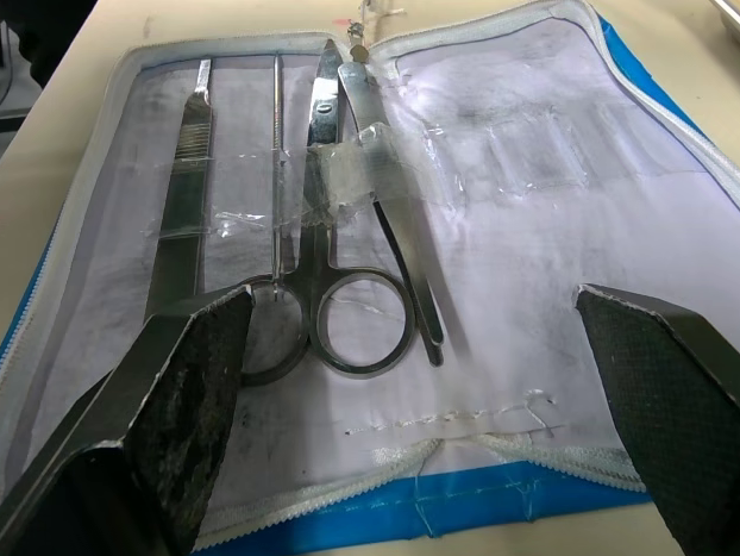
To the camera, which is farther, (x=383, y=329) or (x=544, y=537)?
(x=383, y=329)

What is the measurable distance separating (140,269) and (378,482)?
7.3 cm

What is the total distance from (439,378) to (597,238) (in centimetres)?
5.4

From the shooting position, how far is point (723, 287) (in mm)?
99

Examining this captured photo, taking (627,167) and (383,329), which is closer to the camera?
(383,329)

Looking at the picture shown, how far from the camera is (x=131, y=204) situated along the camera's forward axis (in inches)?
4.94

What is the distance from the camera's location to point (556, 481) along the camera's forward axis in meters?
0.080

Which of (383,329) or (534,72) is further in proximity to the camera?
(534,72)

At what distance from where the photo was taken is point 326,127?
5.38 inches

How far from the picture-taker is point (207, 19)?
0.209 meters

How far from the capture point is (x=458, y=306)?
0.101m

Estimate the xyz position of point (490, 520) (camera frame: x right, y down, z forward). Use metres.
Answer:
(0.020, 0.040, 0.077)

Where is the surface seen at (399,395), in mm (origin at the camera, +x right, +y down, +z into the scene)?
(6, 22, 89)

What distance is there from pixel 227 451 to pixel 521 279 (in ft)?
0.233

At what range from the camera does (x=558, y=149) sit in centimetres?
12.8

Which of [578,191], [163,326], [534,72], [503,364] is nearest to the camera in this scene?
[163,326]

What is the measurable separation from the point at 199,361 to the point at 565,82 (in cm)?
13.8

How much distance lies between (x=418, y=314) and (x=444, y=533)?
41mm

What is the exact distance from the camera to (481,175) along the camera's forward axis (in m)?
0.124

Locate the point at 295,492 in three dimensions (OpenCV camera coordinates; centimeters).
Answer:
(-1.3, 3.7, 8.0)

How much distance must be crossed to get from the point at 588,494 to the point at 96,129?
159 mm

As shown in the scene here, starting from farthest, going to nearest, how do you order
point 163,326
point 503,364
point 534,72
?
point 534,72
point 503,364
point 163,326

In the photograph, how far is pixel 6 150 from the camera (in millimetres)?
154
